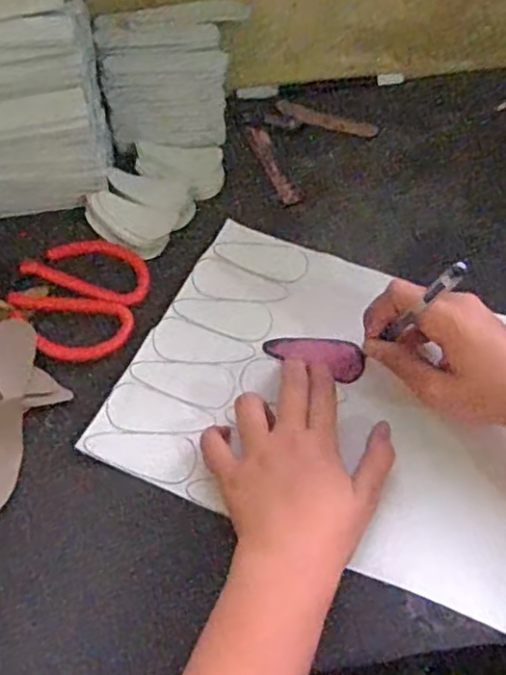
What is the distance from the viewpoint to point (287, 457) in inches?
14.54

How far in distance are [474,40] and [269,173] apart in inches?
8.28

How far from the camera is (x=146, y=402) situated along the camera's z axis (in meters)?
0.422

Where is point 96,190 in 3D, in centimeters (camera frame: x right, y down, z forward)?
(-12.1, -11.4, 48.6)

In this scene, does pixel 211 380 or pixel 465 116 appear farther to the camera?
pixel 465 116

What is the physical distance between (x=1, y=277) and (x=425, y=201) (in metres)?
0.330

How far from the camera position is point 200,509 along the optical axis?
398 mm

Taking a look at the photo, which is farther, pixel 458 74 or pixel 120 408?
pixel 458 74

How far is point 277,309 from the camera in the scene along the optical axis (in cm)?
46.3

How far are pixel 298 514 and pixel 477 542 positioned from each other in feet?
0.394

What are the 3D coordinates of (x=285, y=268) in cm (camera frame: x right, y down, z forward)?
(2.5, -5.2, 47.8)

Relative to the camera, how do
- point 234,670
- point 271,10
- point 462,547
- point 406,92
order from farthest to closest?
point 406,92
point 271,10
point 462,547
point 234,670

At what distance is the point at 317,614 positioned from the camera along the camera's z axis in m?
0.336

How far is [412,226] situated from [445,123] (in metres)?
0.111

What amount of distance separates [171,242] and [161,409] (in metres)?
0.133

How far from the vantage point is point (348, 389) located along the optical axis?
17.02 inches

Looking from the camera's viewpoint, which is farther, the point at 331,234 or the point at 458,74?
the point at 458,74

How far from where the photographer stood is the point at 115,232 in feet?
1.582

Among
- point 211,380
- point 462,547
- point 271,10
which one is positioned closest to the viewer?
point 462,547

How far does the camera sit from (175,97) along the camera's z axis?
48.9 cm

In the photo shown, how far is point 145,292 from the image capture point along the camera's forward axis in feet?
1.509

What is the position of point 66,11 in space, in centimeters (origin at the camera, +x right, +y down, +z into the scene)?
(-12.2, -21.2, 41.0)

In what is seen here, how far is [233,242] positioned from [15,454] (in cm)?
21.8
